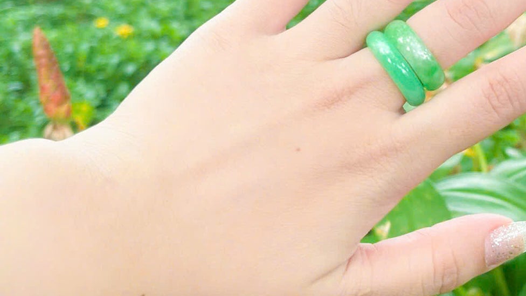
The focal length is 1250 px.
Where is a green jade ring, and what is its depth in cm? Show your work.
Position in the image: (406, 61)
Edge pixels: (383, 31), (430, 90)
Size in pixels = √((430 - 383)² + (90 - 31)²) = 75 px
Physical size ≈ 2.3 cm
Depth = focal length × physical size / size in pixels = 1250 × 2.3 / 75 = 38.3 cm
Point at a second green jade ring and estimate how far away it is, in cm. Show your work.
Position in the image: (416, 54)
Edge pixels: (391, 22), (441, 87)
Size in pixels = √((441 - 391)² + (87 - 22)²) = 82 px
Physical size ≈ 2.5 cm
Depth = focal length × physical size / size in pixels = 1250 × 2.5 / 82 = 38.1 cm
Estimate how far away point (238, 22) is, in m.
0.401
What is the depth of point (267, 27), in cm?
40.2
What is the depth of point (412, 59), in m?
0.382
